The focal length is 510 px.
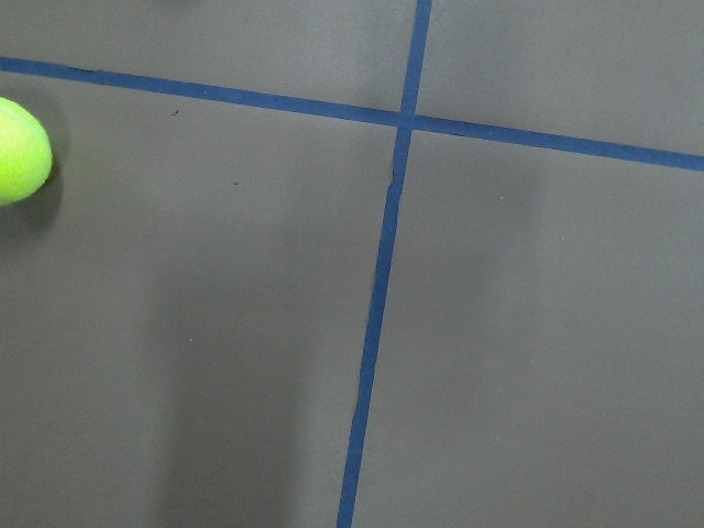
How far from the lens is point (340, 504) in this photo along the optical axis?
1.132 feet

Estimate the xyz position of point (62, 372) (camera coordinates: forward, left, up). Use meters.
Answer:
(0.351, 0.202, -0.076)

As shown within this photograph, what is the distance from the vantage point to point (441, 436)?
34.4cm

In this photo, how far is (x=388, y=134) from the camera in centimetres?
35.0

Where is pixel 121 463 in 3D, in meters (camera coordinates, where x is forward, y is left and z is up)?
(0.349, 0.159, -0.138)

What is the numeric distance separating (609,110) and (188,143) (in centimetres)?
29.0

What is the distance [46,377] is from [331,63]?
0.29 meters

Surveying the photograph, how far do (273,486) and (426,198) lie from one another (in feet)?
0.73

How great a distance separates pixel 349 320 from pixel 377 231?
0.06m

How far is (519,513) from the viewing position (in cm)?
34.2

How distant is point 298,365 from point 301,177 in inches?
5.09

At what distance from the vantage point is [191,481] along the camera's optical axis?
1.141ft

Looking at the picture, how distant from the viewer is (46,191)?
0.35 meters

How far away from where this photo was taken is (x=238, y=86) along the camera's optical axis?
13.90 inches

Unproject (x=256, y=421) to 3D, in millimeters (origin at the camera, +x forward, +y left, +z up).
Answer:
(348, 66, -109)

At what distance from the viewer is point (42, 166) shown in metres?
0.32

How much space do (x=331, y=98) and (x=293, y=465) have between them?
253mm

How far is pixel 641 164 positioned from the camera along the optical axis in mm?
345
